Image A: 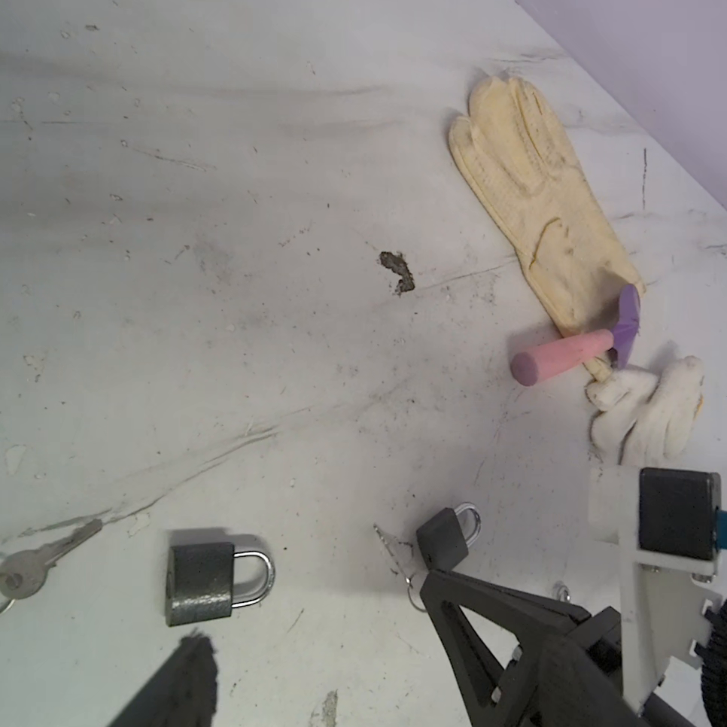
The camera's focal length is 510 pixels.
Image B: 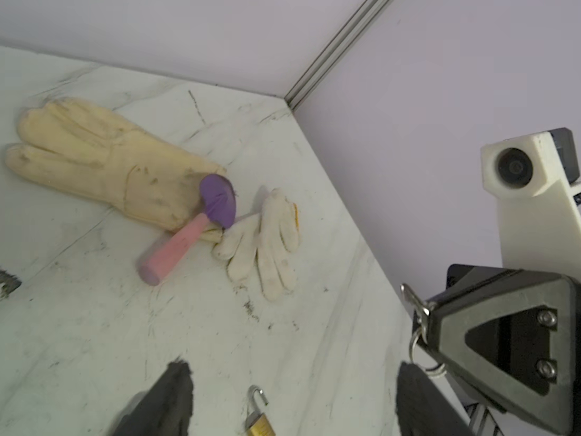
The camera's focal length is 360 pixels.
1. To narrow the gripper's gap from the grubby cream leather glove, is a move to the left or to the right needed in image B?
Left.
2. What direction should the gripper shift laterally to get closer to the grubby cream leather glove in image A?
Right.
